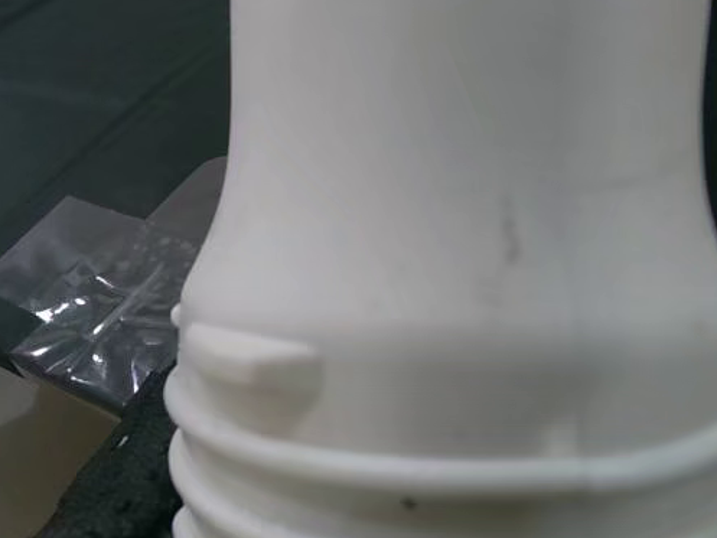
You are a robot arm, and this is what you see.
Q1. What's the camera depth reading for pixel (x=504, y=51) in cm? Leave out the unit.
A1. 6.0

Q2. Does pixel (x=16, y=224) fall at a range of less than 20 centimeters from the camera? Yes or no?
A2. No

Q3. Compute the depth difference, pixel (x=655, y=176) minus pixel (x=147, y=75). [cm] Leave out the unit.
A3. -28.0

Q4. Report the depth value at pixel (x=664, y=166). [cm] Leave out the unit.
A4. 6.7

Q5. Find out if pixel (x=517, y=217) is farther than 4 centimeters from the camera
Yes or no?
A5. Yes

